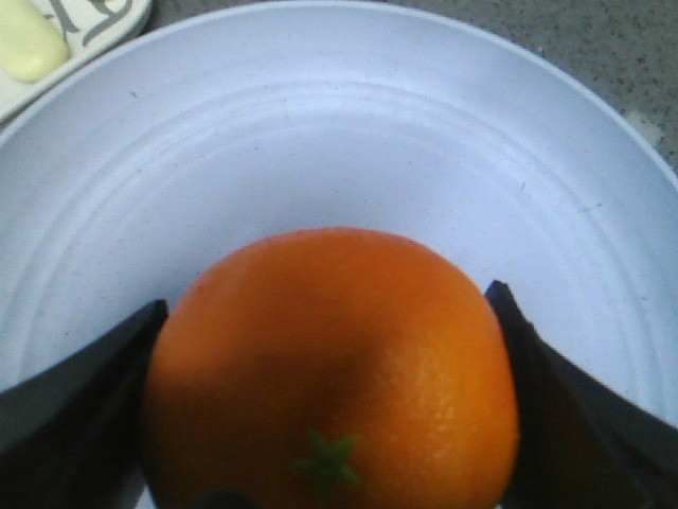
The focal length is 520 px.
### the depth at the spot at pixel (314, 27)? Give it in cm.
17.0

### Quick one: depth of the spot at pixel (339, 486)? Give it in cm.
7.3

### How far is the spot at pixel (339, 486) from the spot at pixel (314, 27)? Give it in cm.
14.1

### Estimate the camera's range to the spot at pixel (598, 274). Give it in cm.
17.1

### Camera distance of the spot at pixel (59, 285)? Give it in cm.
15.5

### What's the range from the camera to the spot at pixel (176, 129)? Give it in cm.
16.9

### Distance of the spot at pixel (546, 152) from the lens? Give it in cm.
17.6

